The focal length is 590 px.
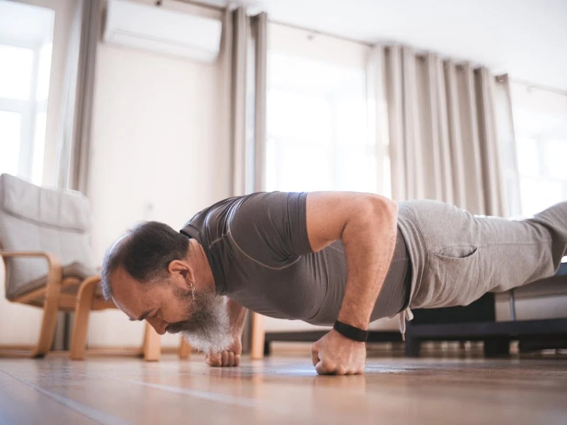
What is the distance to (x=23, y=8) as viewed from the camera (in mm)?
4409

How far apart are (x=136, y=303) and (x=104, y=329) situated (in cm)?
308

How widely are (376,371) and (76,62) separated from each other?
3.61 m

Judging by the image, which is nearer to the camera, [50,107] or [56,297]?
[56,297]

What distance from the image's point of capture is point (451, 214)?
1.64 meters

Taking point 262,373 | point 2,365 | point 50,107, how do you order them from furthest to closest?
point 50,107
point 2,365
point 262,373

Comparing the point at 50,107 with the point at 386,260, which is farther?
the point at 50,107

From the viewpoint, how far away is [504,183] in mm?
6002

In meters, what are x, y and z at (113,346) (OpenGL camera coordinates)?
(-1.20, -0.95, -4.19)

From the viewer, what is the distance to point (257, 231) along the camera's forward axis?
127 centimetres

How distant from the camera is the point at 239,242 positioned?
1291 mm

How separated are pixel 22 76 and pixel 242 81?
1.74m

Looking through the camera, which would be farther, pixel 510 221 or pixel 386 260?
pixel 510 221

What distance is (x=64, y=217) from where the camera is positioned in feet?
12.3

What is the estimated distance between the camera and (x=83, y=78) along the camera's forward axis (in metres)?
4.25

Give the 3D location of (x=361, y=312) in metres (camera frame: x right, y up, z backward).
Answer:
(0.16, -0.21, -1.22)

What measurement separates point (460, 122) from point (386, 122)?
0.98 metres

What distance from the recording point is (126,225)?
4.39 meters

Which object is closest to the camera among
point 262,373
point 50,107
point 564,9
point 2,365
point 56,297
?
point 262,373

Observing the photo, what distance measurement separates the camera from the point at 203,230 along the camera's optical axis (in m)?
1.38

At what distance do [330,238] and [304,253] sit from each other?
66 mm

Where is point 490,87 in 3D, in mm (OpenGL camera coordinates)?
(2161, 1308, -6132)

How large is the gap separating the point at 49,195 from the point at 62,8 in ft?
5.40
